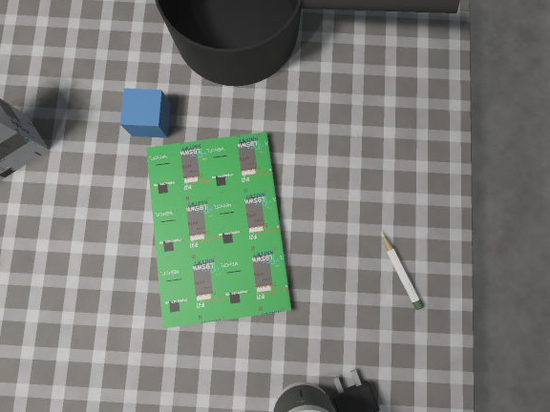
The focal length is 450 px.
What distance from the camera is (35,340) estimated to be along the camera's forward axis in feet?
1.743

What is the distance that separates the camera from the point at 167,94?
22.75 inches

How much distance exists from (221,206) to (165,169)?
0.272 feet

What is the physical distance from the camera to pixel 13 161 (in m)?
0.542

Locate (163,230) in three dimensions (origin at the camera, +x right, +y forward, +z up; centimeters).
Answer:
(-13.4, 53.7, -2.9)

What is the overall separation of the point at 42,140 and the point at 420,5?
47.6 cm

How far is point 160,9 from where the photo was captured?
493 mm

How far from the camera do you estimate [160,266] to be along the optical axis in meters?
0.530

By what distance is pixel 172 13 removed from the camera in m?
0.570

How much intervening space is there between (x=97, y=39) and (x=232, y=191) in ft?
0.905

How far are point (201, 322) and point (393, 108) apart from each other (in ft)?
1.178

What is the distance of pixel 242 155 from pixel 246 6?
0.684 ft

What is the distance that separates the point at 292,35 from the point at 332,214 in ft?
0.726

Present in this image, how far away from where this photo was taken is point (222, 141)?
1.817ft

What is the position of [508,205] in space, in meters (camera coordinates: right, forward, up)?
(0.660, 1.254, 0.001)

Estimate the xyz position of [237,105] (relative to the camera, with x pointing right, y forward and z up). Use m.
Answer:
(-0.049, 0.575, 0.130)

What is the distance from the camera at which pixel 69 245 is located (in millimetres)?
548

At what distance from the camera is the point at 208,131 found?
0.570 metres
